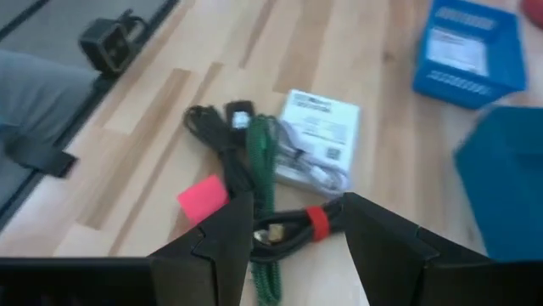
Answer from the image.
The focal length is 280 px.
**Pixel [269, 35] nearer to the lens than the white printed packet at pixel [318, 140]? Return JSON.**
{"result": false}

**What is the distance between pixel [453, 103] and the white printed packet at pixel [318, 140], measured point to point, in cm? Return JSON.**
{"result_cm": 20}

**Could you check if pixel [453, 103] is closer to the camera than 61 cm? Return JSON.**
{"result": true}

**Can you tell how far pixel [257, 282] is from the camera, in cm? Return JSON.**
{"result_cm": 22}

